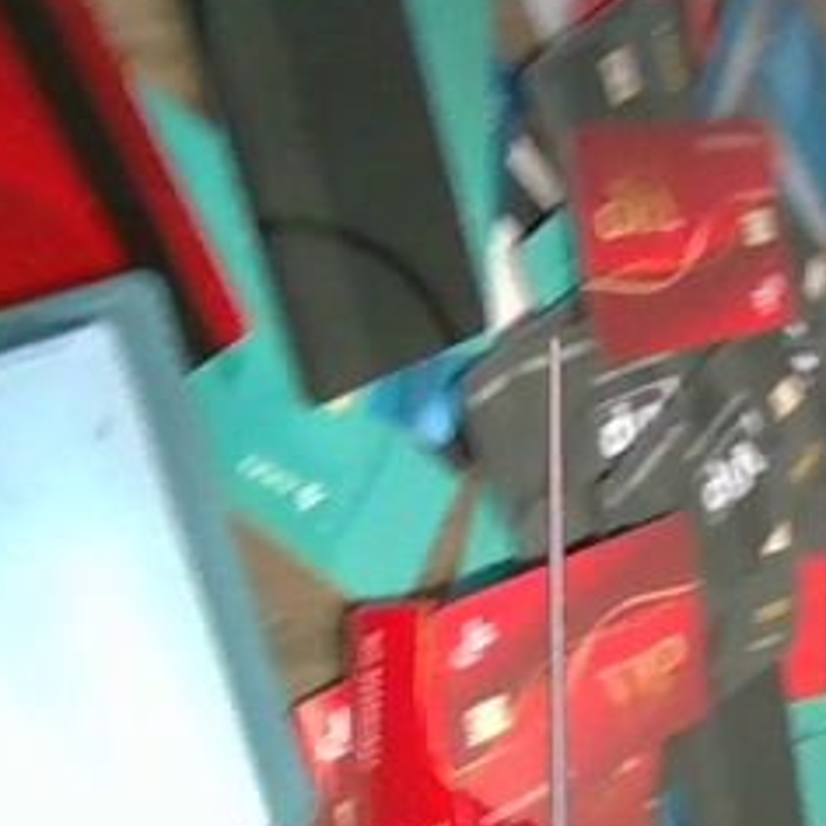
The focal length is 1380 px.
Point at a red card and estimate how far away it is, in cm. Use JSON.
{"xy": [684, 250], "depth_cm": 33.8}
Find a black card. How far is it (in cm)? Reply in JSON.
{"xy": [302, 26], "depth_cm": 25.0}
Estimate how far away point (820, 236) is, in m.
0.397
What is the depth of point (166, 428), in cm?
22.9
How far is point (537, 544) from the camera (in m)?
0.308
